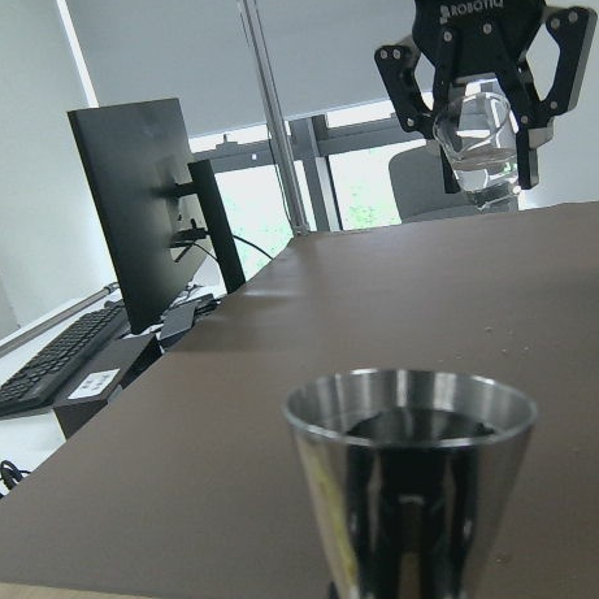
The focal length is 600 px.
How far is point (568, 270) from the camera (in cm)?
88.0
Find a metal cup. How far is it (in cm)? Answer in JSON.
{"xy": [411, 455], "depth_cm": 9.7}
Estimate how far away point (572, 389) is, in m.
0.586
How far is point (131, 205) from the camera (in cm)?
90.4
